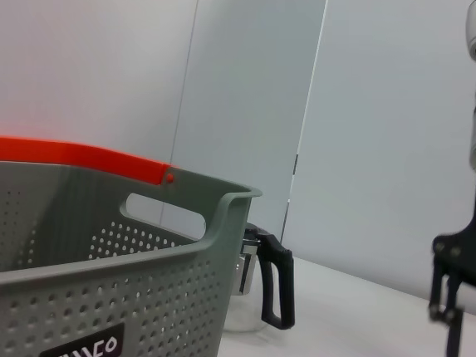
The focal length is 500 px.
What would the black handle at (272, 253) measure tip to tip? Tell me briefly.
Around 10.8cm, longest side.
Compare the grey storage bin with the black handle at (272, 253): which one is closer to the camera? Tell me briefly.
The grey storage bin, it seems.
